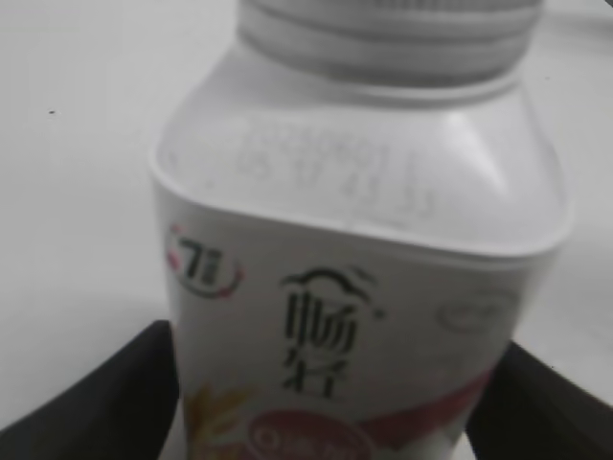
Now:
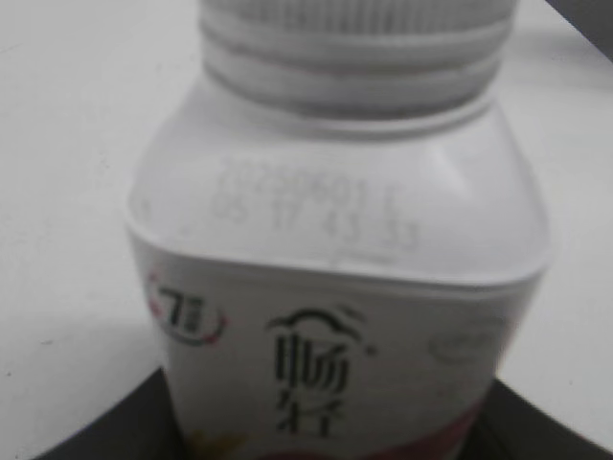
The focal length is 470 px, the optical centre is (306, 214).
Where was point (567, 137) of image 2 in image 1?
[596, 76]
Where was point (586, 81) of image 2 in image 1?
out of view
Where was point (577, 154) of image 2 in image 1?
[602, 86]
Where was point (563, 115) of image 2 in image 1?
[596, 64]
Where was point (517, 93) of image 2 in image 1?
[561, 48]
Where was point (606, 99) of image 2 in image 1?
out of view
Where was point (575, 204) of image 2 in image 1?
[594, 110]
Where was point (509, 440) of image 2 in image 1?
on the gripper
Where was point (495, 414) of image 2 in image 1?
on the gripper
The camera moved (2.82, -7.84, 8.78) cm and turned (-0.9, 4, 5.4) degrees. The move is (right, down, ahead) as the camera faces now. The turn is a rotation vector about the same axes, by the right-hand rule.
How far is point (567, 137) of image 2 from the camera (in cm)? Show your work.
Match in image 1: (596, 76)
Lens distortion: small
Corrected for the turn = (596, 76) rotated by (0.9, -4, -5.4) degrees = (540, 49)
Shift in y = 49 − 137 = -88 px
Pixels from centre = 49 − 214 = -165 px
Depth = (focal length × move down − pixels from centre × move ahead) / shift = (470 × (-7.84) − (-165) × 8.78) / (-88) = (-3684.8 − (-1448.7)) / (-88) = -2236.1 / (-88) = 25.4 cm
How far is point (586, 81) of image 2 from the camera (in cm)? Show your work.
Match in image 1: out of view, so can't triangulate
Estimated depth ≈ 31.7 cm
